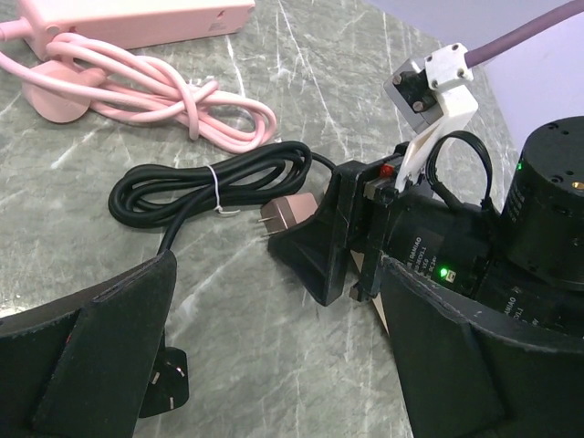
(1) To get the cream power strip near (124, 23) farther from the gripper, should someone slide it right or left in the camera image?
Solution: Left
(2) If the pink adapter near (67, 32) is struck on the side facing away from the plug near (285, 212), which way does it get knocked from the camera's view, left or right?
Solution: Right
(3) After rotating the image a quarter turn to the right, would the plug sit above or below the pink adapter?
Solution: Below
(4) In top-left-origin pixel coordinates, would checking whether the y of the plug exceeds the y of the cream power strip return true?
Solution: Yes
